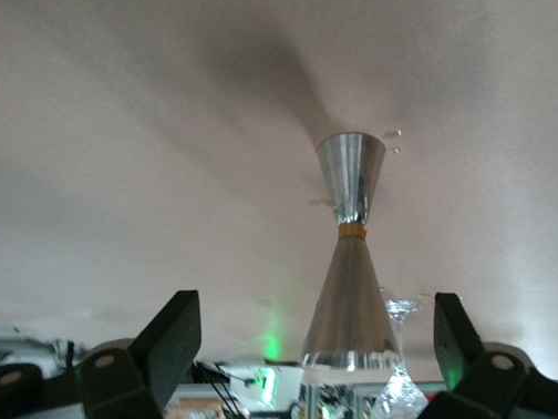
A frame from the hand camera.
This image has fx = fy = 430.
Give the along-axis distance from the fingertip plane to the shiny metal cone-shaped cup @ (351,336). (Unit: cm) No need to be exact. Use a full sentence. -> Measured along the approach axis, the fingertips are short of the shiny metal cone-shaped cup @ (351,336) by 1 cm.
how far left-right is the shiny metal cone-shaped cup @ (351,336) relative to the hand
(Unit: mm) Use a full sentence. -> The side-to-side move that centers the gripper on the shiny metal cone-shaped cup @ (351,336) is 14 mm to the right.
